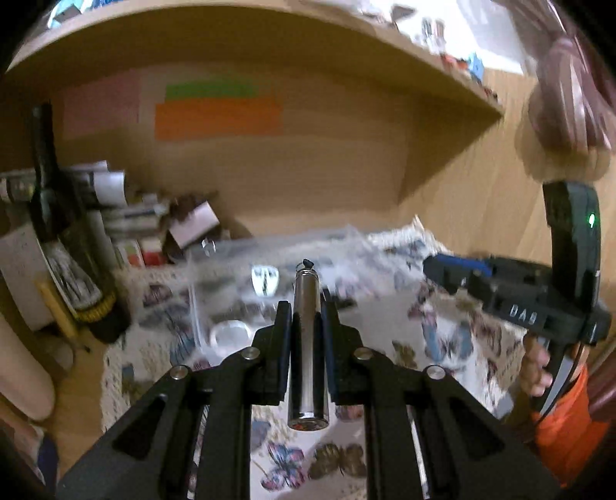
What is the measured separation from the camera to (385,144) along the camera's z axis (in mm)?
458

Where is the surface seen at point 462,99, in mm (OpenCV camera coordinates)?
(262, -253, 279)

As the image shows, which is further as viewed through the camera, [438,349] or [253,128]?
[253,128]

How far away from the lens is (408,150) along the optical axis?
1.608 ft

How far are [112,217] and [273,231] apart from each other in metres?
0.30

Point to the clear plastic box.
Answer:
(238, 277)

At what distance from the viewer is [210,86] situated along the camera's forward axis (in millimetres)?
273

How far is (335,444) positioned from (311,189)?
414 millimetres

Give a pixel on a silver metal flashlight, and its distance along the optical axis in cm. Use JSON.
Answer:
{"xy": [307, 339], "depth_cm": 10.0}

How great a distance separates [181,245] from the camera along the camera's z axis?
1.016 feet

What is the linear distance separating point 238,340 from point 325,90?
40.4 cm

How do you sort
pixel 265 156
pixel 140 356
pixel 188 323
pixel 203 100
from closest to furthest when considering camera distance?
1. pixel 140 356
2. pixel 188 323
3. pixel 203 100
4. pixel 265 156

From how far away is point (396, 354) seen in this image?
0.867ft

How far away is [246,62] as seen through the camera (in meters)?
0.27

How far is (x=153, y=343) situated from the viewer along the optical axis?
222mm

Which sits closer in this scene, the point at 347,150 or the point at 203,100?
the point at 203,100

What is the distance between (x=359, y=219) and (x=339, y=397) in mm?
504

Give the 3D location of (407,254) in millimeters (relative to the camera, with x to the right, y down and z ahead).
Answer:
(209, 12, 469)

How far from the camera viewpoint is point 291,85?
322mm
